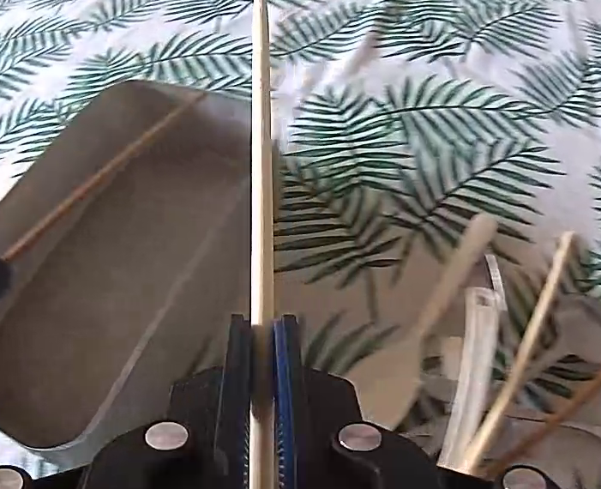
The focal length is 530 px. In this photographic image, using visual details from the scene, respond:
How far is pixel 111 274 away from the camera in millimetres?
282

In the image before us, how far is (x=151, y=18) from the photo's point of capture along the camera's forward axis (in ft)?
1.487

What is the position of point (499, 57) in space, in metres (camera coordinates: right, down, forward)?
(0.163, -0.147, 0.386)

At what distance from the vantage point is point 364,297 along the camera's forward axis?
0.879 ft

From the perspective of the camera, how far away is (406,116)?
34.8 cm

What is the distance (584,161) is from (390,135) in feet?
0.443

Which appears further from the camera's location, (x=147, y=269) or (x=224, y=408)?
(x=147, y=269)

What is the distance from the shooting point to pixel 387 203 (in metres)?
0.303

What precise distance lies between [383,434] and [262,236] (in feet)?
0.233

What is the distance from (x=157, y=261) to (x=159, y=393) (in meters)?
0.089

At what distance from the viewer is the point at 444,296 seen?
265 mm

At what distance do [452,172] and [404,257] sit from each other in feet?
0.237

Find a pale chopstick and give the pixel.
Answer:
(261, 157)

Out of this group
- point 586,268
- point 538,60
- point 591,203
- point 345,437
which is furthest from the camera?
point 538,60

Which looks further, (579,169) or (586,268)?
(579,169)

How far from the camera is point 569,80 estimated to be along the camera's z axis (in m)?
0.367

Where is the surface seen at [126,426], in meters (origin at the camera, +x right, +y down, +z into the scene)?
(-0.070, 0.076, 0.200)

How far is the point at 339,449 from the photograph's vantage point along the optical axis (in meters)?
0.081
